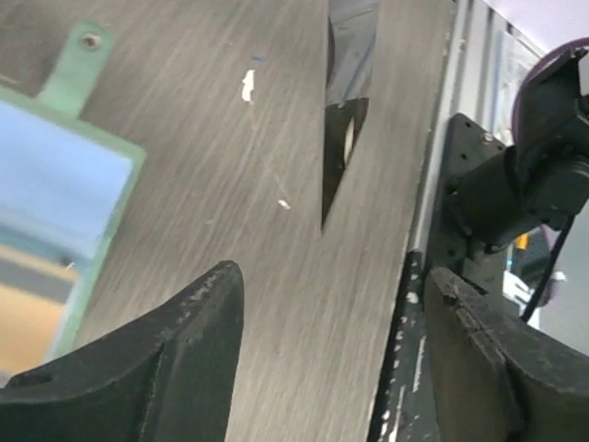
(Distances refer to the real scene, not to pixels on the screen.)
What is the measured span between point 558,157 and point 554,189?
0.067ft

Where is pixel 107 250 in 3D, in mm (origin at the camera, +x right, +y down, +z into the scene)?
(-94, 15, 295)

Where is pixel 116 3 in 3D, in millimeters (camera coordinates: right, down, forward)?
(-112, -138, 363)

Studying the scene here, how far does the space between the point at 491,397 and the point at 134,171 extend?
26.7 cm

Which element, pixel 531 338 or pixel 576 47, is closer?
pixel 531 338

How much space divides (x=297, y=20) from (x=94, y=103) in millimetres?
192

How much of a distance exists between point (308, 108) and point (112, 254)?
0.599 feet

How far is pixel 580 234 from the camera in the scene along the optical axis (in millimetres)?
523

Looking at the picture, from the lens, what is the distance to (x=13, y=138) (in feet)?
0.946

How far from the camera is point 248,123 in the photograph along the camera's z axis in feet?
1.233

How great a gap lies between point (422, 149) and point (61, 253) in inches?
11.49

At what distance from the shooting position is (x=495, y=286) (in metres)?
0.416

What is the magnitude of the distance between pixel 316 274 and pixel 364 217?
2.54 inches

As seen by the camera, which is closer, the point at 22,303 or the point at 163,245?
the point at 22,303

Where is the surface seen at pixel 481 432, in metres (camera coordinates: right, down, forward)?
(0.031, 0.034, 0.090)

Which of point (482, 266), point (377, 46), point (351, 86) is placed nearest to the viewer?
point (351, 86)

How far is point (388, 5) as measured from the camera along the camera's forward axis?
520 mm

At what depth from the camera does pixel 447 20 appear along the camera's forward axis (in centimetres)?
56.8

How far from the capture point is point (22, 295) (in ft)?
0.829

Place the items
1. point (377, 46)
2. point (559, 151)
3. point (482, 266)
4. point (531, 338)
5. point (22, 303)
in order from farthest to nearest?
point (377, 46) > point (482, 266) > point (559, 151) > point (22, 303) > point (531, 338)

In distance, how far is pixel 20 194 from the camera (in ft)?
0.911

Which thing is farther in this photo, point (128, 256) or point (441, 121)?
point (441, 121)

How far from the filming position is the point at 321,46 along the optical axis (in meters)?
0.447
